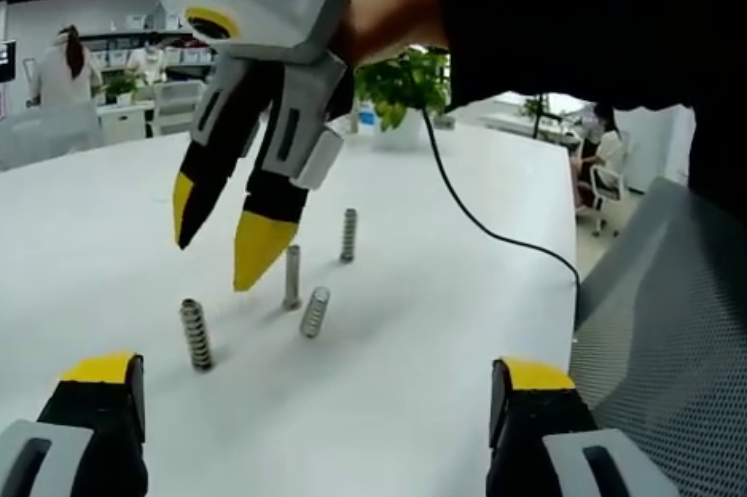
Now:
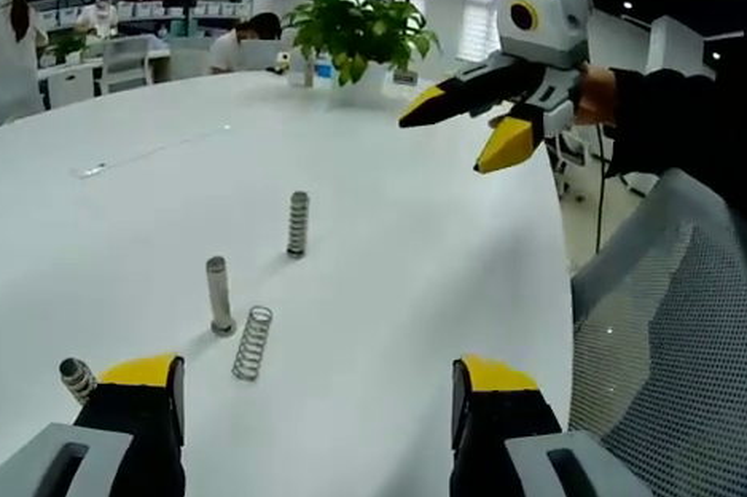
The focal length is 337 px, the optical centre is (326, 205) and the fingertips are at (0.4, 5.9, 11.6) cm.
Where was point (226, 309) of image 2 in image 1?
[295, 289]
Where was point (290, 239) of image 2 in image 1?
[343, 247]
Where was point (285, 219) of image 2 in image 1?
[339, 231]
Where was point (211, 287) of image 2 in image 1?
[288, 268]
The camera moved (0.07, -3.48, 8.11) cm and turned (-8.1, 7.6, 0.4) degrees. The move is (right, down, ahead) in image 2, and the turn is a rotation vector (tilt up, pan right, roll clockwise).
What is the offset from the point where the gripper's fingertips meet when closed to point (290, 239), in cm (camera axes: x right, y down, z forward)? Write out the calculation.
In image 1: (343, 247)
Lens distortion: small
With the camera's turn undone = (343, 247) rotated by (8.1, -7.6, -0.4) degrees = (298, 199)
Disparity in y = 199 − 239 = -40 px
Pixels from centre = 199 − 205 = -6 px
Depth = (focal length × move down − pixels from centre × move ahead) / disparity = (337 × (-3.48) − (-6) × 8.11) / (-40) = (-1172.76 − (-48.66)) / (-40) = -1124.1 / (-40) = 28.1 cm
Right of the camera = (x − centre x) × depth / focal length = (290 − 326) × 28.1 / 337 = -3.0 cm
Down from the camera = (y − centre y) × depth / focal length = (239 − 205) × 28.1 / 337 = 2.8 cm
Offset = (right, down, depth) − fingertips = (-3.0, 2.8, 28.1) − (0.4, 5.9, 11.6) = (-3.4, -3.1, 16.5) cm
Between the fingers? no
